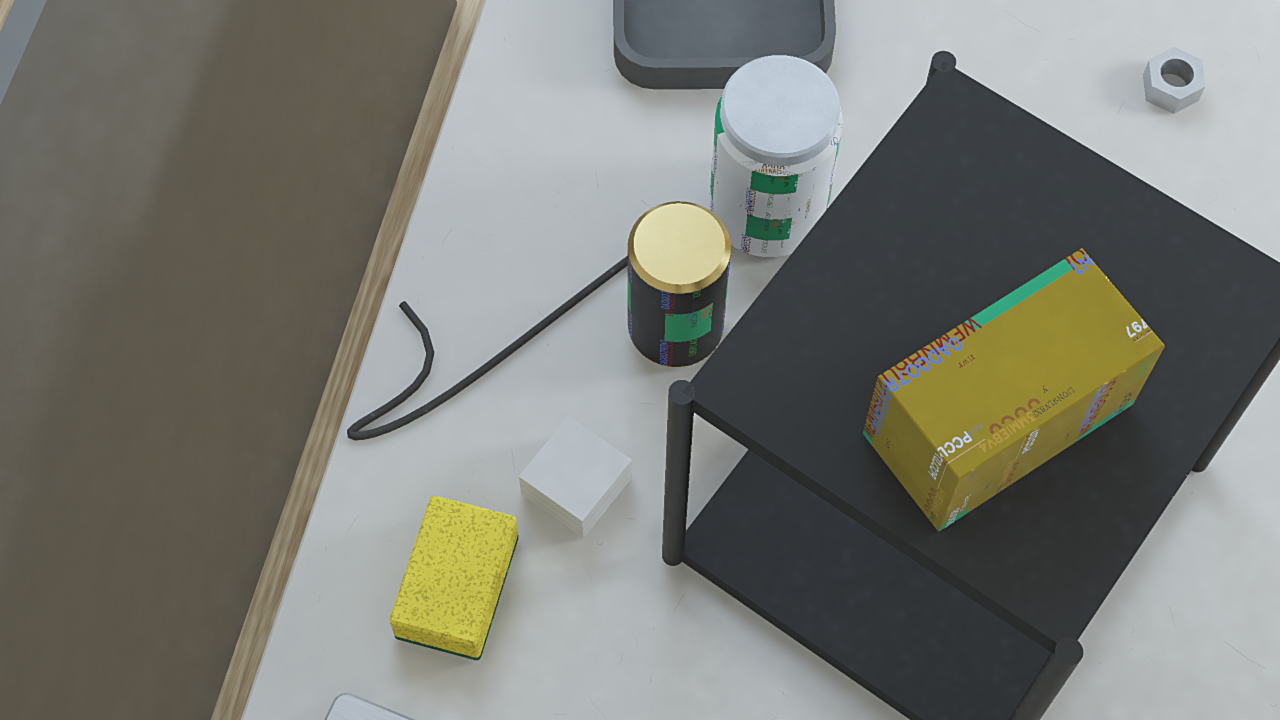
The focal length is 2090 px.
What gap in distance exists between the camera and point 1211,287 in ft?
3.78

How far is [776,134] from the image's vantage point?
4.390 feet

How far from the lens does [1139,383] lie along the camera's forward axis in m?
1.09

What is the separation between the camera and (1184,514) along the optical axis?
1380 millimetres

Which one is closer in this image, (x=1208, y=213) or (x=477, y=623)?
(x=477, y=623)

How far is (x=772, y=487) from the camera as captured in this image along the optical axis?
53.91 inches

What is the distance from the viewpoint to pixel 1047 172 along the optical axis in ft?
3.88

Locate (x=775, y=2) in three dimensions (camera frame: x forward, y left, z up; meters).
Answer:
(1.544, -0.100, 0.265)

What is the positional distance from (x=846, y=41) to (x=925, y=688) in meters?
0.49

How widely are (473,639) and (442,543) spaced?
2.64 inches

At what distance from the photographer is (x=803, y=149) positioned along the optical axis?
1.33 metres

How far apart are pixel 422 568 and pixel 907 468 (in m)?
0.38

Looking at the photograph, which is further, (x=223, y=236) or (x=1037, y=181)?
(x=223, y=236)

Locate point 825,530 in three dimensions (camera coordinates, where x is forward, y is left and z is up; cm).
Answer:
(135.7, -12.1, -11.1)

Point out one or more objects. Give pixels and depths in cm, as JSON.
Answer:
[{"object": "nut", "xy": [1177, 67], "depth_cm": 151.4}]

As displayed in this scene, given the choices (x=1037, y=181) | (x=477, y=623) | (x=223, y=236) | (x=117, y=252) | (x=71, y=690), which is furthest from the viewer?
(x=223, y=236)

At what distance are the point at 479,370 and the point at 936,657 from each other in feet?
1.18

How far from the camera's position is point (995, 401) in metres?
1.04
